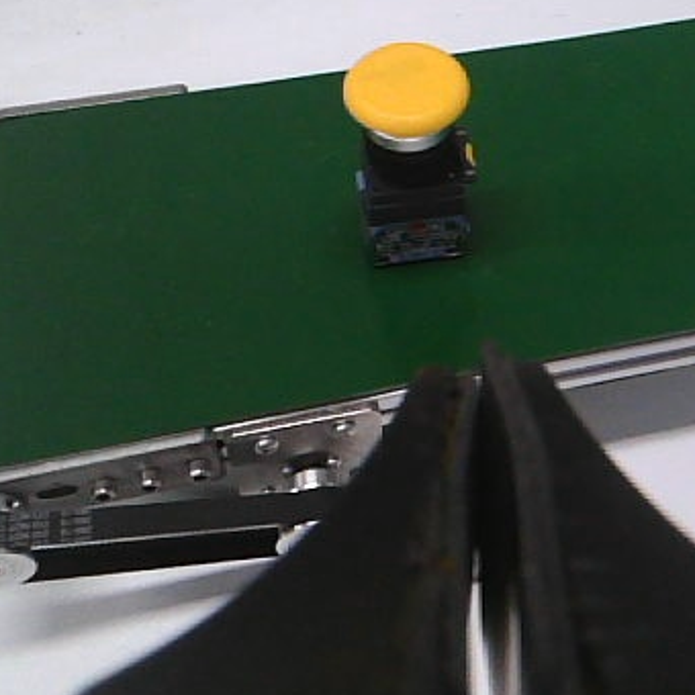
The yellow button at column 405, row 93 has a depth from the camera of 12 in.
